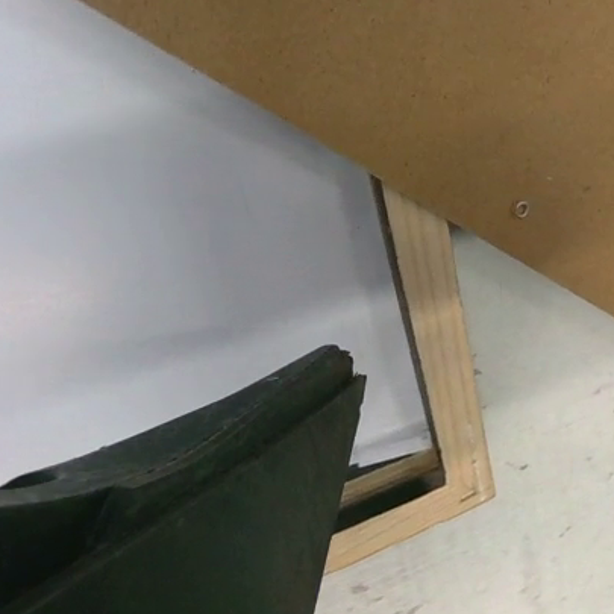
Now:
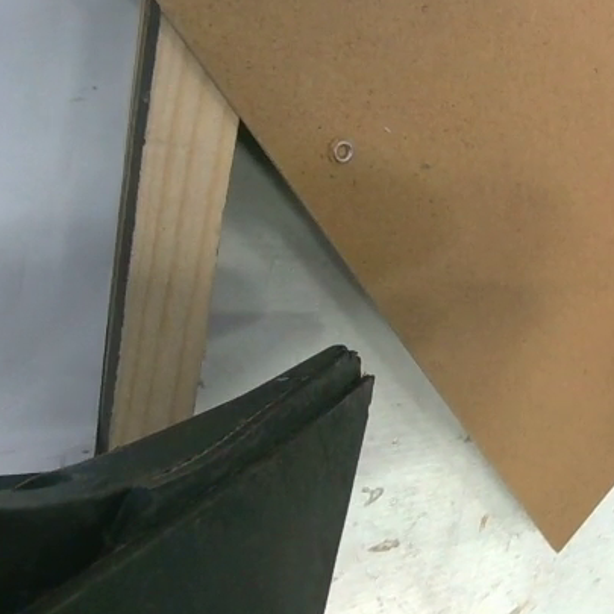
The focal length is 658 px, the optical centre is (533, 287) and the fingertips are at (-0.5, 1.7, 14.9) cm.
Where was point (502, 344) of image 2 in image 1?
out of view
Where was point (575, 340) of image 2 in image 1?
out of view
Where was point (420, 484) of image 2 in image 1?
out of view
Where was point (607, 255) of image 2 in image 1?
out of view
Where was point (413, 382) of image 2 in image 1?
out of view
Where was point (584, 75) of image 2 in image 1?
out of view
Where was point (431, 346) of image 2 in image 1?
out of view
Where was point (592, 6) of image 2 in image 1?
out of view
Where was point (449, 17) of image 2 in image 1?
[570, 74]
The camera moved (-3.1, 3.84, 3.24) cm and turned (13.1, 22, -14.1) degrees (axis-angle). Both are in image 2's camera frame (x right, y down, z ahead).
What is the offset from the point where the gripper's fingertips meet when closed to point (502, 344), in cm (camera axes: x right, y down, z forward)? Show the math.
Match in image 1: out of view, so can't triangulate
Depth ~ 19.4 cm
Right of the camera = (x - centre x) * depth / focal length = (502 - 533) * 19.4 / 658 = -0.9 cm
Down from the camera = (y - centre y) * depth / focal length = (344 - 287) * 19.4 / 658 = 1.7 cm
Offset = (right, down, depth) - fingertips = (-0.9, 1.7, 19.4) - (-0.5, 1.7, 14.9) = (-0.4, 0.0, 4.5) cm
Between the fingers? no
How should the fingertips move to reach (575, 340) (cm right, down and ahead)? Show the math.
Match in image 1: out of view, so can't triangulate
Depth ~ 21.9 cm
Right of the camera = (x - centre x) * depth / focal length = (575 - 533) * 21.9 / 658 = 1.4 cm
Down from the camera = (y - centre y) * depth / focal length = (340 - 287) * 21.9 / 658 = 1.8 cm
Offset = (right, down, depth) - fingertips = (1.4, 1.8, 21.9) - (-0.5, 1.7, 14.9) = (1.9, 0.1, 7.0) cm
Between the fingers? no
